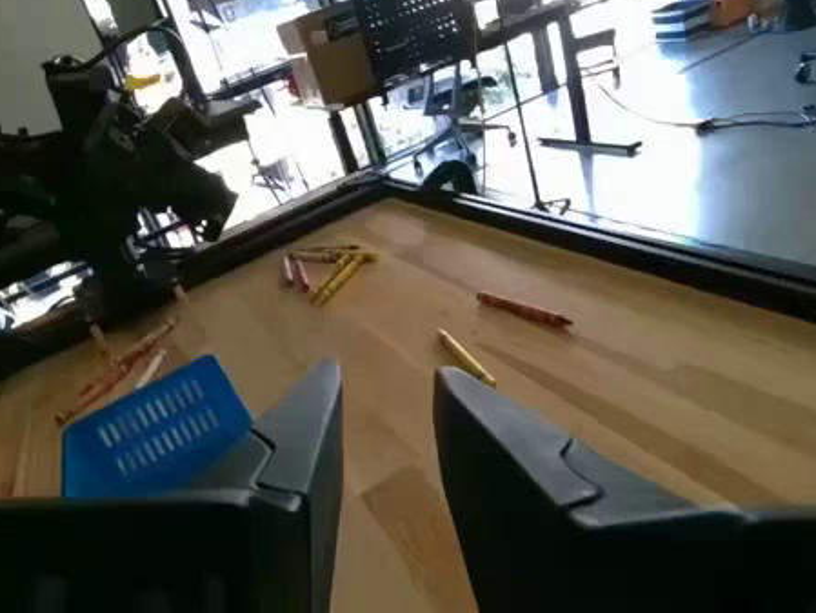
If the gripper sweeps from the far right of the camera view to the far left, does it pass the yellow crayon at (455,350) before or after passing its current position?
before
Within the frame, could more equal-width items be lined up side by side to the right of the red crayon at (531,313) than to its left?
no
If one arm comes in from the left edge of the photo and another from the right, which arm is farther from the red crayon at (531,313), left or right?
left
